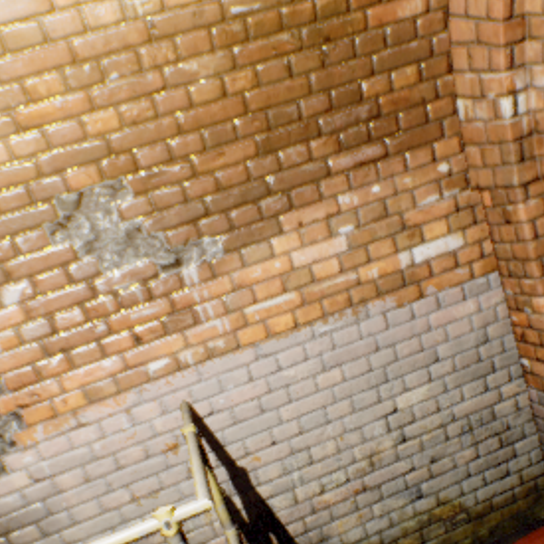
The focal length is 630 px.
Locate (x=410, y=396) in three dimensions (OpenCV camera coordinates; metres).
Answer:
(0.78, 0.70, 3.40)

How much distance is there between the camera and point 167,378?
315 cm

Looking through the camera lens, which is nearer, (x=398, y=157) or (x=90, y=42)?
(x=90, y=42)

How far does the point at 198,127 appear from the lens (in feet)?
9.92

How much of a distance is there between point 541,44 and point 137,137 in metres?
1.76

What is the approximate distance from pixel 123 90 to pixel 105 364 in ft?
4.00

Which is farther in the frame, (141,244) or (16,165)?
(141,244)

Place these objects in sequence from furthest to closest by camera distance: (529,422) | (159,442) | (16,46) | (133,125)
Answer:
(529,422)
(159,442)
(133,125)
(16,46)

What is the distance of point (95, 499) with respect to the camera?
3111mm

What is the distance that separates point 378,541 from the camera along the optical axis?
11.1 feet

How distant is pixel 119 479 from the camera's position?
3129mm

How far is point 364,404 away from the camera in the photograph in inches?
132

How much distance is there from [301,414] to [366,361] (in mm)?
454

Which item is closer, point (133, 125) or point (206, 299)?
point (133, 125)

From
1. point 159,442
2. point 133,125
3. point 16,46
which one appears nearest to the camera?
point 16,46

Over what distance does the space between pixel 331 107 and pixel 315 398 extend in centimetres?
143

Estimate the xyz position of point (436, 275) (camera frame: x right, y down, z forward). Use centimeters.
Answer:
(89, 4, 340)

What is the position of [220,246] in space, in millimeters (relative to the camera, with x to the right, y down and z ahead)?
(-235, -93, 3155)

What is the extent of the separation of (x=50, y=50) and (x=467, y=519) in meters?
3.14

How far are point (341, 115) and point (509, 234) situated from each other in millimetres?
1020

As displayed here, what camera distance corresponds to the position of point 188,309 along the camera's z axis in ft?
10.3

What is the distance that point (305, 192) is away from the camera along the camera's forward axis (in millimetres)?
3209

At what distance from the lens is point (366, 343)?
3342 millimetres
